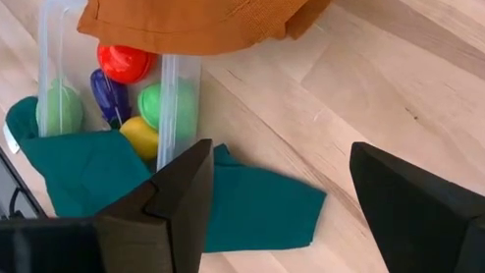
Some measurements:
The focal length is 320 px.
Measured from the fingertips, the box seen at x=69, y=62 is thirty-one centimetres away.
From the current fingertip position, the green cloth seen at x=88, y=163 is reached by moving sixteen centimetres left, ten centimetres down and fifteen centimetres forward.
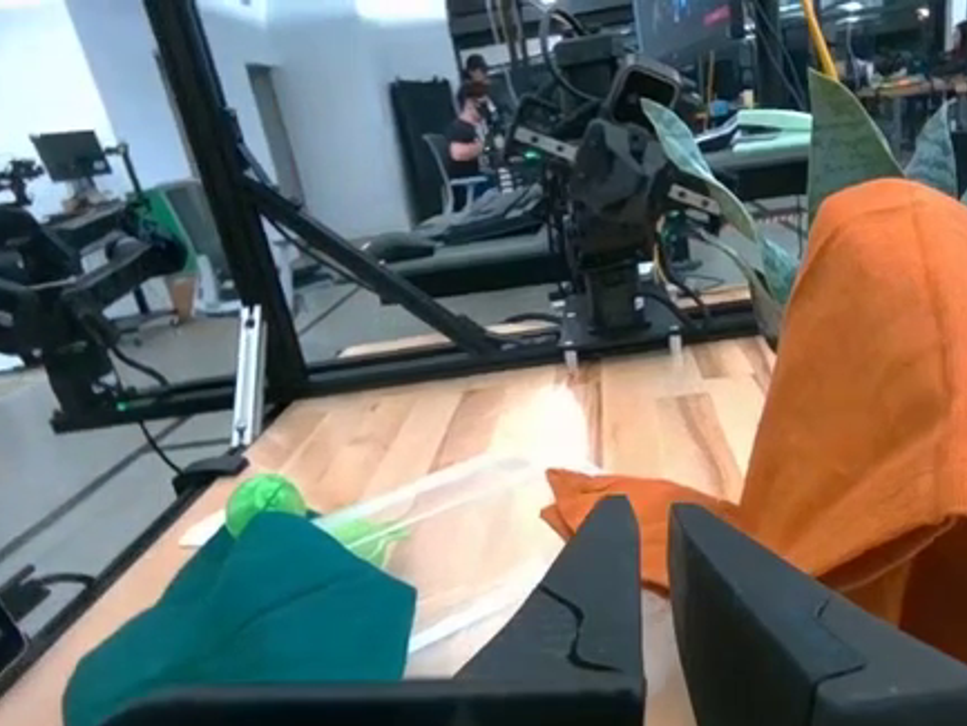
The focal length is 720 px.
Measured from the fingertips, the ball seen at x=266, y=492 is forty-two centimetres away.
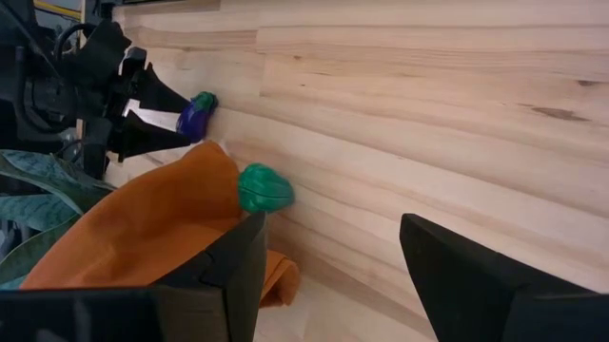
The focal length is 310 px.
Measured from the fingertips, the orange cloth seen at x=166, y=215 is twenty-two centimetres away.
